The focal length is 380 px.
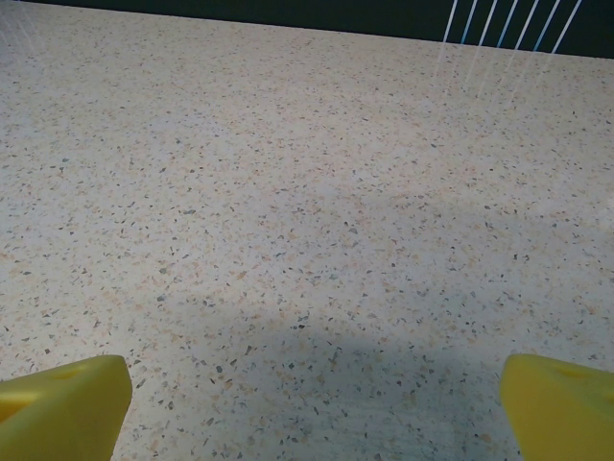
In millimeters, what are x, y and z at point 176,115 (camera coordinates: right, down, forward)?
(-106, -95, 300)

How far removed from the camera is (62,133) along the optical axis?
283 mm

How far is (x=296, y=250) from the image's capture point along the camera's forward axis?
0.216m

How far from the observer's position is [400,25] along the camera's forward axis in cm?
39.6

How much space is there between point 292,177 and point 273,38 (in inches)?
8.45

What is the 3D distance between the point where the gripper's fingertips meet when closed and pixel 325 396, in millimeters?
81

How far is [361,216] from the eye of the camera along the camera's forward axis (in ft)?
0.766

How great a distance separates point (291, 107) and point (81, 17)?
0.973 feet

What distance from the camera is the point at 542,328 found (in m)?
0.188

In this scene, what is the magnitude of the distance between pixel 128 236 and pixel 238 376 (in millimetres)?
109

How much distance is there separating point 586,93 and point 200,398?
0.395m

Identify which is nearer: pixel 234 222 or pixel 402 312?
pixel 402 312

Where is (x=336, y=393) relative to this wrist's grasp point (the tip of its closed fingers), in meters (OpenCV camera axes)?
(0.011, 0.036, 0.073)

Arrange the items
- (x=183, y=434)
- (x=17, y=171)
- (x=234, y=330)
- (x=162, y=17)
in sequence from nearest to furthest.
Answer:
1. (x=183, y=434)
2. (x=234, y=330)
3. (x=17, y=171)
4. (x=162, y=17)

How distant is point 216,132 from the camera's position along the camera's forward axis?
287mm

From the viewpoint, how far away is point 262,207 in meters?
0.237

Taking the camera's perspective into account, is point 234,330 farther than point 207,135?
No

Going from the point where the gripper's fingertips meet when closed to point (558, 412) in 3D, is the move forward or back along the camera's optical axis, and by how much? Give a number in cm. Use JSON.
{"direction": "back", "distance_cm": 1.9}

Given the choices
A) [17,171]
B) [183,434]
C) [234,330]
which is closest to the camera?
[183,434]

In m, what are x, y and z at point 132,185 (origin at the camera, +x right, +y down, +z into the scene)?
(-0.116, -0.032, 0.247)

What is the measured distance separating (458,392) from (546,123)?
0.246 metres

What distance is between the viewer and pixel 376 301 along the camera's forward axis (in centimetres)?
19.6

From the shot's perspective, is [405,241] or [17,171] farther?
[17,171]

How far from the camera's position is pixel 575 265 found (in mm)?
213

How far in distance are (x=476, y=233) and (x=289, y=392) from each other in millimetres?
144

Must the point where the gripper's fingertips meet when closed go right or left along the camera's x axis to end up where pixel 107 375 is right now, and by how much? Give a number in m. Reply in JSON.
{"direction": "left", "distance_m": 0.047}

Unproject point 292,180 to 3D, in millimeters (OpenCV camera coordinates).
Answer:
(-11, -37, 254)
